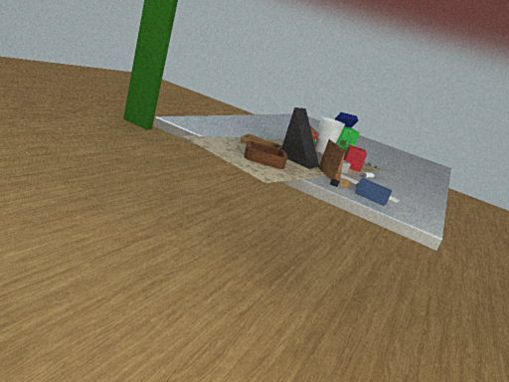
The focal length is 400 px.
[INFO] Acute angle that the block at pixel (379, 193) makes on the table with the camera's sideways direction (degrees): 33 deg
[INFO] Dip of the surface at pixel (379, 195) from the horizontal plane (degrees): 89 deg
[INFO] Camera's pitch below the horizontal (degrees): 19 deg
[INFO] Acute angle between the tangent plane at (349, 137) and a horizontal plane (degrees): 90 deg
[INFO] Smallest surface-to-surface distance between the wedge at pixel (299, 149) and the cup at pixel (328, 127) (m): 0.09 m
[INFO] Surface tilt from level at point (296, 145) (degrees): 89 deg
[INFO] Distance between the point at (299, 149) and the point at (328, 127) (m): 0.17 m
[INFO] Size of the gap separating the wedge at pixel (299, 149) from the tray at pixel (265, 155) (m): 0.04 m
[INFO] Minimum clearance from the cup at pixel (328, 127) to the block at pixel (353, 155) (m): 0.04 m
